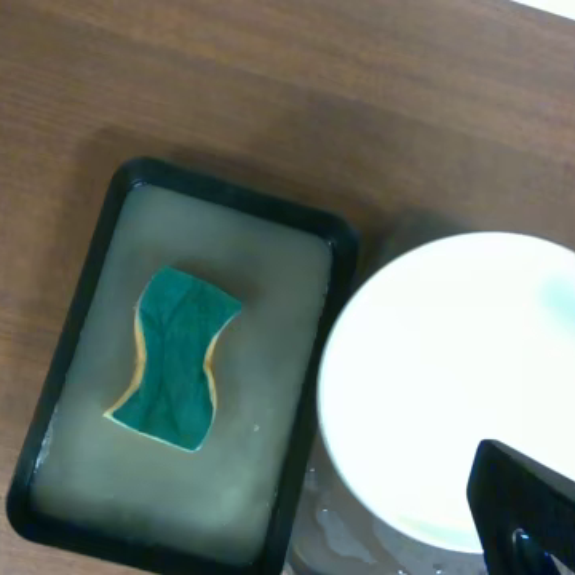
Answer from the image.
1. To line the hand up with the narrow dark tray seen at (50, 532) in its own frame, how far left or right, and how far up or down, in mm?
left 114 / down 235
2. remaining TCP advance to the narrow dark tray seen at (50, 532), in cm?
17.4
